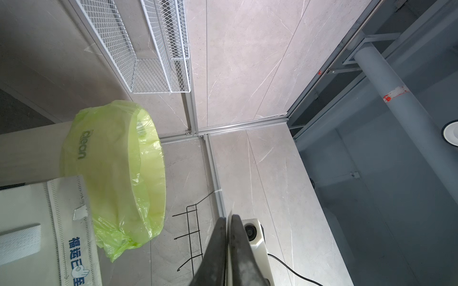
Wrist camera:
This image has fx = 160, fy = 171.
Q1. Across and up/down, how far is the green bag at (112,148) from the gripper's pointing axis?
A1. 18.4 cm left, then 4.2 cm down

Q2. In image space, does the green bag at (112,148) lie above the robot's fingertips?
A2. yes

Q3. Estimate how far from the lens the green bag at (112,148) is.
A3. approx. 25.3 cm

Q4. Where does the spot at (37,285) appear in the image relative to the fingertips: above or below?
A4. below

